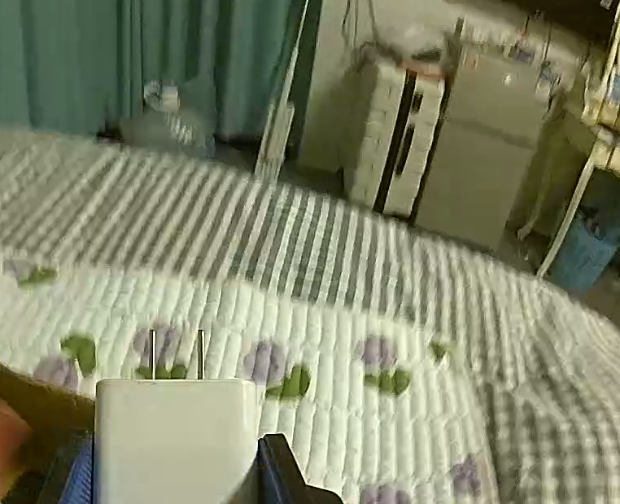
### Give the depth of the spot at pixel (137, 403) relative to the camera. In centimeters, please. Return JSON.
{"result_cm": 10.4}

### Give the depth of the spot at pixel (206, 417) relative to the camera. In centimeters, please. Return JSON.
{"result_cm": 10.6}

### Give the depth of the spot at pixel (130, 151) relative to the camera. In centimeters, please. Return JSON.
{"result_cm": 66.0}

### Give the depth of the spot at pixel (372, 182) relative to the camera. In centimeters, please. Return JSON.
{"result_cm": 199.4}

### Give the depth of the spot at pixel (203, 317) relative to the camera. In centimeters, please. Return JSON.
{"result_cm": 46.4}

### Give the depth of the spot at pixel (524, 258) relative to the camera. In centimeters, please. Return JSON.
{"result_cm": 223.5}

